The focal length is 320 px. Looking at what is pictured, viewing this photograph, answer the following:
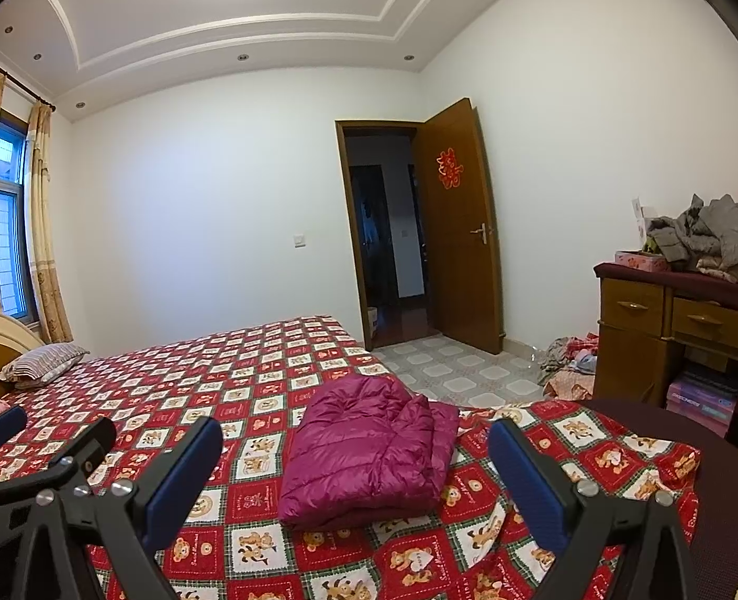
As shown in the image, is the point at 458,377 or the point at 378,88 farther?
the point at 378,88

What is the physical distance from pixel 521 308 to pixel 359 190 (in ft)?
9.36

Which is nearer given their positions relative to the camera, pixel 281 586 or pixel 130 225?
pixel 281 586

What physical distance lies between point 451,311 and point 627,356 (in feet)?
6.89

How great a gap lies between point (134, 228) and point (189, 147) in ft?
2.58

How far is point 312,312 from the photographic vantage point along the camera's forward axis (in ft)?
8.70

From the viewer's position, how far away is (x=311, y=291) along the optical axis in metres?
2.63

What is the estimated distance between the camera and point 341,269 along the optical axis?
271.1cm

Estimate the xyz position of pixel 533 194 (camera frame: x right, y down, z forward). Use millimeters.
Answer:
(1080, -709, 1838)

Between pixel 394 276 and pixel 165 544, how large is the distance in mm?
4584

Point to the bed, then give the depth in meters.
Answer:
(258, 374), 0.940 meters

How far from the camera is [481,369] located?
218.3cm

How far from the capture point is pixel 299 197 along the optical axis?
2512 mm

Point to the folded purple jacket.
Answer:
(370, 458)

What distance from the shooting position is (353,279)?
108.60 inches

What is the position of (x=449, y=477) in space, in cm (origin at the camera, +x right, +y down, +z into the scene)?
(11.7, 24.5, 39.2)

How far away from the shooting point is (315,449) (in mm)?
413

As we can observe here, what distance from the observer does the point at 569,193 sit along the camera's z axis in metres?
1.55
